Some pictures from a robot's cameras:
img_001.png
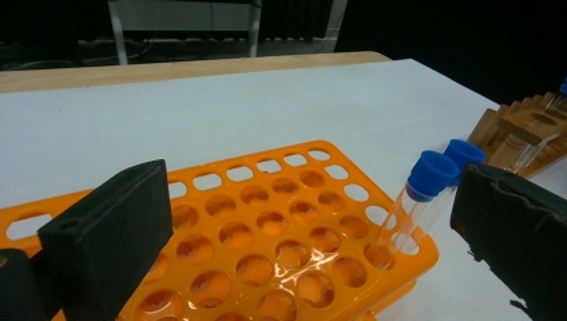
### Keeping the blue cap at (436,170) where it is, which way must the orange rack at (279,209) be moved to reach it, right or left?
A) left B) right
B

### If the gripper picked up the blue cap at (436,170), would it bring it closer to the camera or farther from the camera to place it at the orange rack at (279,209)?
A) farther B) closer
A

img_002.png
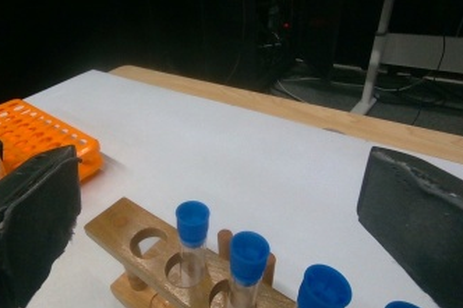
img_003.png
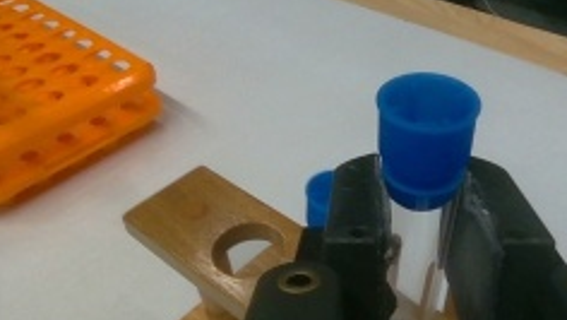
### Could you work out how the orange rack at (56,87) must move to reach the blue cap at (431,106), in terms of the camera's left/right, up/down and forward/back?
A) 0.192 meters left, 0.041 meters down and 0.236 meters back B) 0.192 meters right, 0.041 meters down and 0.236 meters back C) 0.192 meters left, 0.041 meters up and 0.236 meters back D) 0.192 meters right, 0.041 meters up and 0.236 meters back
B

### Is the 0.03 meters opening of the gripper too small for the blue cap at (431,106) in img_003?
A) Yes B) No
B

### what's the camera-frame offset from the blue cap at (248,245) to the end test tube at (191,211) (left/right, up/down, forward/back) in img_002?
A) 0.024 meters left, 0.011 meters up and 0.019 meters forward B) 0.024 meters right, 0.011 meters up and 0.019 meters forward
A

